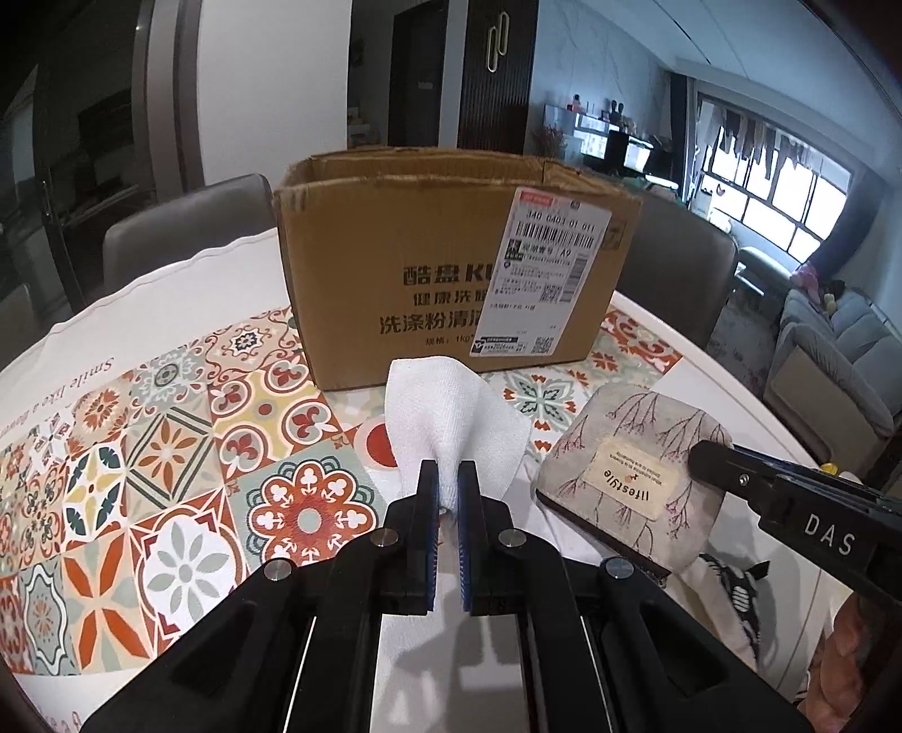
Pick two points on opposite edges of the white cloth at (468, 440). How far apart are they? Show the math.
True span: about 6.3 cm
Endpoints: (385, 412), (521, 458)
Apparent span = sqrt((521 - 385)^2 + (458 - 412)^2) = 144 px
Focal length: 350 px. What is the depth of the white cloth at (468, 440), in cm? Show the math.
Depth = focal length * true span / apparent span = 350 * 6.3 / 144 = 15.3 cm
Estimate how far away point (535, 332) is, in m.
0.249
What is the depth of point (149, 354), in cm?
26.4
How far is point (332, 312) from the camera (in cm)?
19.5
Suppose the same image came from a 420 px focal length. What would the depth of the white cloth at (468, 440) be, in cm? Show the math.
Depth = focal length * true span / apparent span = 420 * 6.3 / 144 = 18.4 cm
